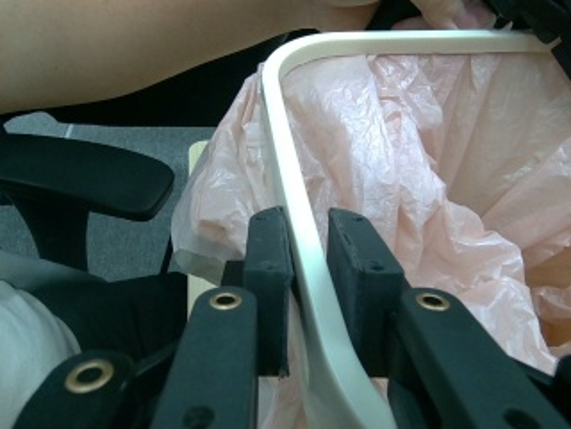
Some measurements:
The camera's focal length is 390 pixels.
<question>Which is nearest the camera out of the spot at (363, 249) and the black armrest near (65, 183)?
(A) the spot at (363, 249)
(B) the black armrest near (65, 183)</question>
<answer>A</answer>
<question>I want the depth gap: how far behind the spot at (286, 56) is the spot at (59, 313)?
(A) 16.3 cm
(B) 26.8 cm
(C) 9.9 cm</question>
<answer>B</answer>
<question>What's the spatial distance between the spot at (286, 56) and the spot at (363, 249)?
(A) 4.7 cm
(B) 11.4 cm
(C) 7.4 cm
(D) 3.0 cm</question>
<answer>B</answer>
<question>Can you tell how far the spot at (18, 331) is from the camera?
(A) 66.7 cm
(B) 32.5 cm</question>
<answer>B</answer>
<question>depth of the spot at (471, 322)
(A) 9.0 cm
(B) 6.4 cm</question>
<answer>B</answer>
